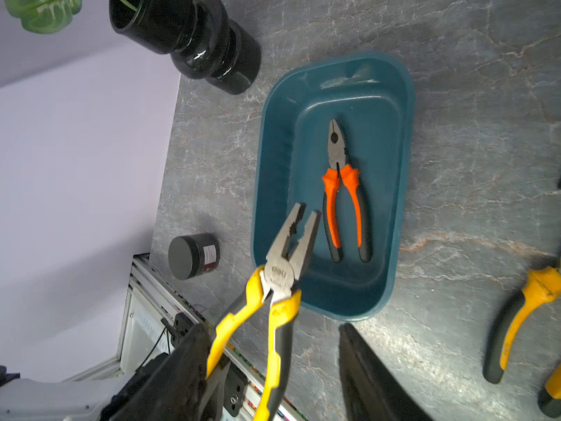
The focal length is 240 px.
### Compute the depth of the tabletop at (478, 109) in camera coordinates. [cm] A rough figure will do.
approximately 23 centimetres

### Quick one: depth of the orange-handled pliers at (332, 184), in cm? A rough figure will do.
approximately 29 centimetres

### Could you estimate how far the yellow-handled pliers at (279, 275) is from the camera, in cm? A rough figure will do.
approximately 15 centimetres

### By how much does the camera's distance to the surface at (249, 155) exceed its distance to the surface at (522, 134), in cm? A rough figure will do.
approximately 17 centimetres

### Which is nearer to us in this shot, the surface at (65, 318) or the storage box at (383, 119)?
the storage box at (383, 119)

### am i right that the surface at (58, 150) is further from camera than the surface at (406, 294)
yes

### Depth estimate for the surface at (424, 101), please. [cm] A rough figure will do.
approximately 26 centimetres

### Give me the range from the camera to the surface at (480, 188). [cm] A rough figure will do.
approximately 23 centimetres

